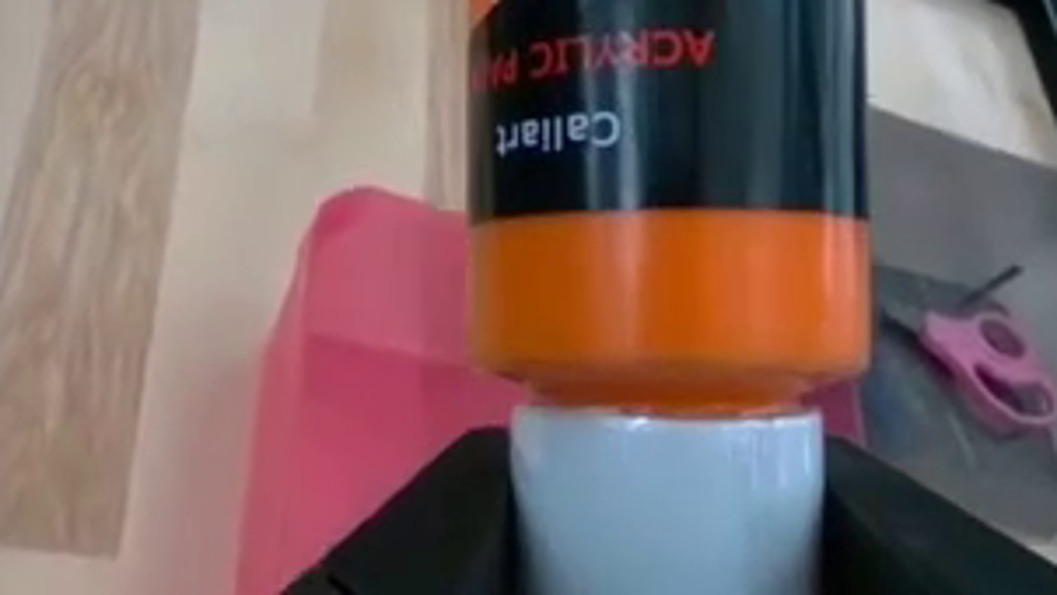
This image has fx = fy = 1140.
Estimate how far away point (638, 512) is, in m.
0.084
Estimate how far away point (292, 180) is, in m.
0.390
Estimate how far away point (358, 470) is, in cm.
34.8
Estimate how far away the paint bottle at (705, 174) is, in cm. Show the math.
Actual size: about 3.0 cm
Opposite edges: (470, 178), (858, 172)
Size in the image = sqrt((858 - 470)^2 + (178 - 172)^2) = 388 px
Distance = focal length * actual size / size in the image = 1140 * 3.0 / 388 = 8.8 cm
